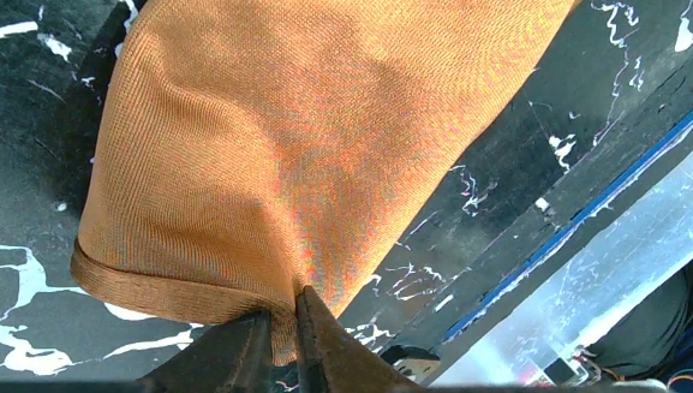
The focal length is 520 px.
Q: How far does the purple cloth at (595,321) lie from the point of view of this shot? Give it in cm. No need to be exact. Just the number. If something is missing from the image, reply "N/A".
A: N/A
Q: Ranking pixel (670,357) and pixel (321,152) by distance from the camera, which comes out farther?
A: pixel (670,357)
Q: How far off is pixel (57,11) from whoever took this picture? Give it in cm. No need to be exact. Just the number.
A: 9
Q: Range to the cloth at (273,150)? Give it in cm. No need to be exact. Just the number. If something is missing from the image, reply "N/A".
A: 12
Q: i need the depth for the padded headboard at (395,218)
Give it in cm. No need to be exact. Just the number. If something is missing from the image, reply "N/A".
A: N/A
